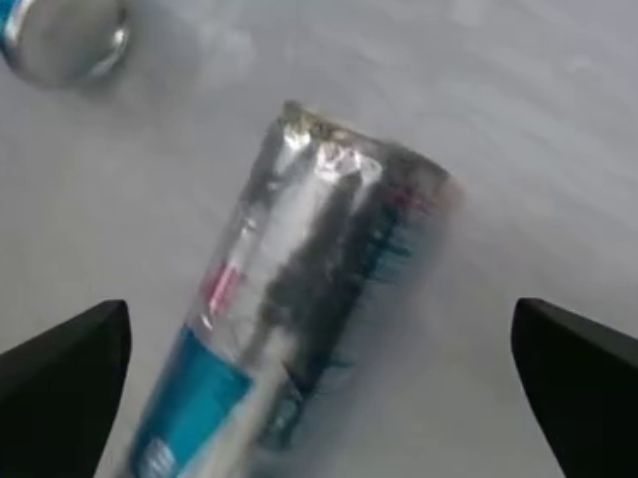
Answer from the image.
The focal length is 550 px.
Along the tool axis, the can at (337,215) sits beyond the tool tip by 3.9 centimeters.
